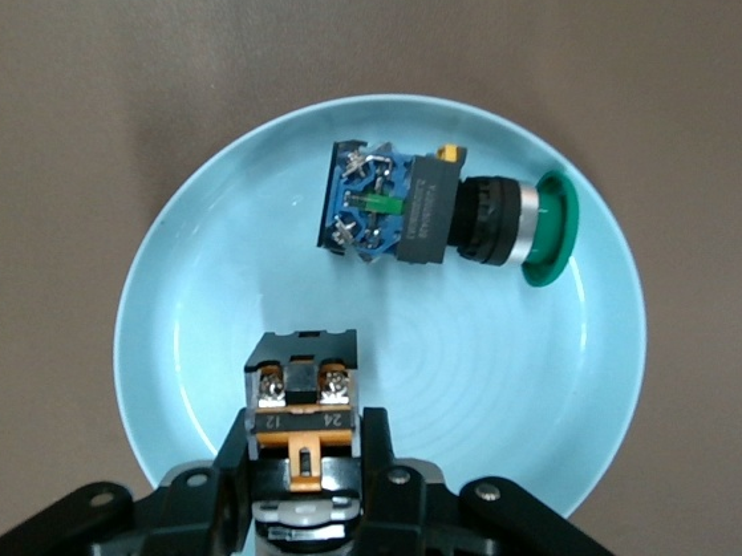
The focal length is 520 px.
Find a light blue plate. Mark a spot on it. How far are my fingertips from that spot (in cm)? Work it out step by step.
Where the fingertips would meet: at (312, 437), depth ≈ 16.4 cm
Light blue plate: at (505, 377), depth ≈ 20.2 cm
Forward = object depth − fingertip depth = 20.2 − 16.4 = 3.8 cm
Right of the fingertips ≈ 7.3 cm
Down from the fingertips ≈ -0.9 cm
Total distance = √(forward² + right² + down²) = √(3.8² + 7.3² + (-0.9)²) = 8.3 cm
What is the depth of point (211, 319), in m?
0.190
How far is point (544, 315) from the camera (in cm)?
19.6
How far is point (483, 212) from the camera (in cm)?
16.1
